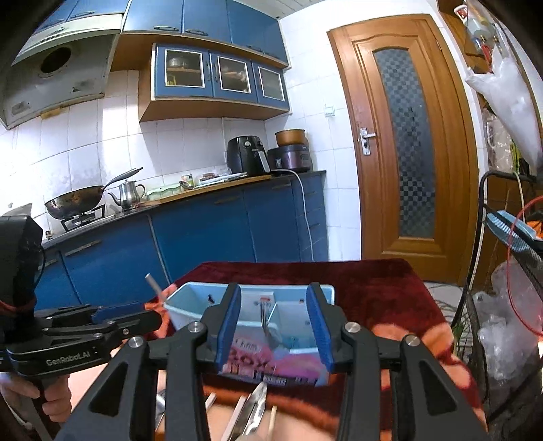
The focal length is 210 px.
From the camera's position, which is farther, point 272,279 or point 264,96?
point 264,96

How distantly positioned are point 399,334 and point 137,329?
0.307 m

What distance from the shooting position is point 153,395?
4.9 centimetres

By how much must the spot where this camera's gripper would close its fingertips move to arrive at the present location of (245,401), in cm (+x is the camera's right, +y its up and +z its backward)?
(-3.0, -14.5, -4.4)

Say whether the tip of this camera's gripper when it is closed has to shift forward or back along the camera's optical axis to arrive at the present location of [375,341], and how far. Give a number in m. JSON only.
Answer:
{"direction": "back", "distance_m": 0.062}

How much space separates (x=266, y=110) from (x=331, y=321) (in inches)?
63.40

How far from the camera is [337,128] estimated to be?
1.290 meters

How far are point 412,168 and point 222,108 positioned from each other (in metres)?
1.269

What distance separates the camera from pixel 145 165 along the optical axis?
102.8cm

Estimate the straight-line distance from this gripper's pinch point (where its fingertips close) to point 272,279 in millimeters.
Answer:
324

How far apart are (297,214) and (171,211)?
2.622 ft

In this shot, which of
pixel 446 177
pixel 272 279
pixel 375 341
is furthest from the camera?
pixel 446 177

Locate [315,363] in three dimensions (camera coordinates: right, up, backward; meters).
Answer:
(0.043, -0.127, -0.176)

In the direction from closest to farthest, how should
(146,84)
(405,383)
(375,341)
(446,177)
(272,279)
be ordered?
(405,383) → (375,341) → (272,279) → (146,84) → (446,177)

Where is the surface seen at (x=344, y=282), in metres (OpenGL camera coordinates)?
(0.144, -0.093, -0.390)

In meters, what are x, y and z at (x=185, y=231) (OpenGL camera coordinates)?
(-0.344, 0.015, -0.776)

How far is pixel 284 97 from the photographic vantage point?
1.403m

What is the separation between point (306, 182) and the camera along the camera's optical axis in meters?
1.349

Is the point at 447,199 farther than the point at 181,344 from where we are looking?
Yes

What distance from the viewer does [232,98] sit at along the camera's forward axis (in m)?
1.065

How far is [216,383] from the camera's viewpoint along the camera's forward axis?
0.205 m

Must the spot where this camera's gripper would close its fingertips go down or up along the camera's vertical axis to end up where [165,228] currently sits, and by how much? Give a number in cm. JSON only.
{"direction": "up", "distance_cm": 6.3}

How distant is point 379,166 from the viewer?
1.124 metres

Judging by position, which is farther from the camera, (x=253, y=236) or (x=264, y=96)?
(x=264, y=96)

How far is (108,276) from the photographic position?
557 mm

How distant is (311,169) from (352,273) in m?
1.234

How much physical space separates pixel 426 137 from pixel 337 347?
4.474 ft
